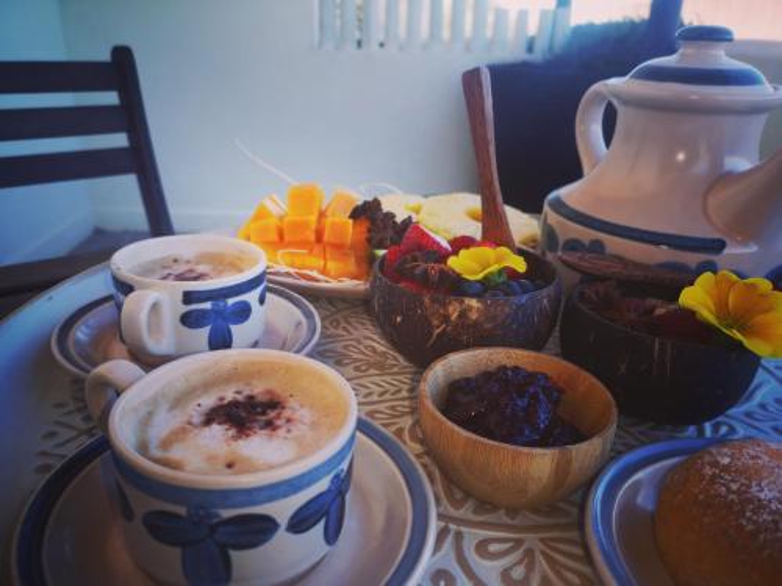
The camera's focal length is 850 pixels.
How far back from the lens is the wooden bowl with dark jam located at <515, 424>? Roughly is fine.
41 cm
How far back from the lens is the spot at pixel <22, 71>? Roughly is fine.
80 cm
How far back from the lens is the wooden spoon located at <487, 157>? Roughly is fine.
56 cm
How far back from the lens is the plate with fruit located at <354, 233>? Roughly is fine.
66 cm
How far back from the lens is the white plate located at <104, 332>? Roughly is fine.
53 cm
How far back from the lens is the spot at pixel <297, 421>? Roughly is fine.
39 cm
